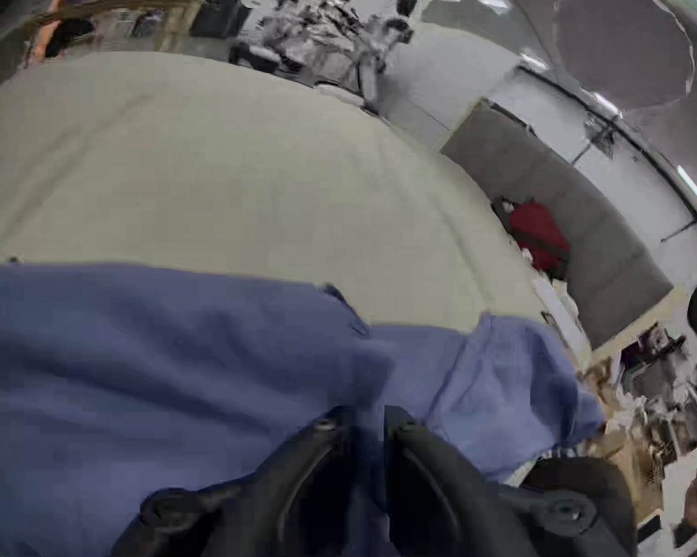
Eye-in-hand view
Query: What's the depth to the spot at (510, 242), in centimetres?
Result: Somewhere near 60.1 cm.
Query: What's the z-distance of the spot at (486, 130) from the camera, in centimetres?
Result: I'd estimate 87.5 cm.
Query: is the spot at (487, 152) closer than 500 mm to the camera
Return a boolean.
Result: False
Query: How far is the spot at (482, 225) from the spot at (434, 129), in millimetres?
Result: Straight line: 2482 mm.
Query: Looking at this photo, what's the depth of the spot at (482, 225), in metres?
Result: It's roughly 0.514 m from the lens.
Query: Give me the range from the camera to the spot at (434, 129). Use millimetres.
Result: Around 2386 mm.
